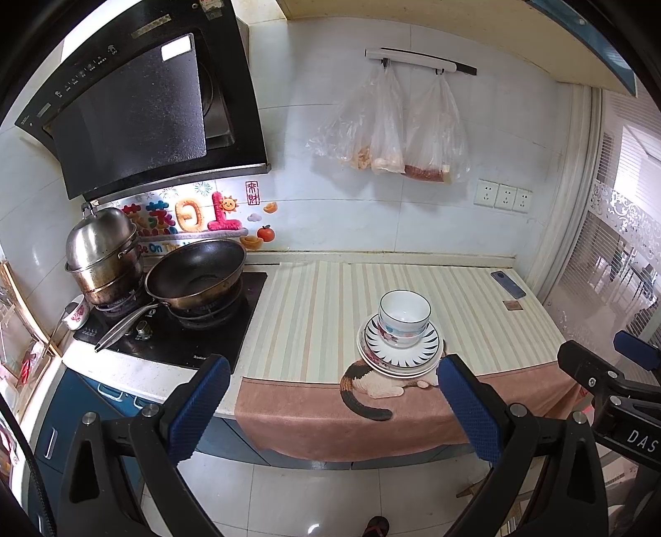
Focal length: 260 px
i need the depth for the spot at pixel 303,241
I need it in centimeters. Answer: 85.4 centimeters
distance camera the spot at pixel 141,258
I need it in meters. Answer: 0.707 meters
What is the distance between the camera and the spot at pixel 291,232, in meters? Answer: 0.834 meters
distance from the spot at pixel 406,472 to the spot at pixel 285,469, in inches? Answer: 21.9 inches
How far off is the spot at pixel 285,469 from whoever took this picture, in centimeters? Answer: 87.6 centimeters
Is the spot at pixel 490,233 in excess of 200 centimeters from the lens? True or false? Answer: false
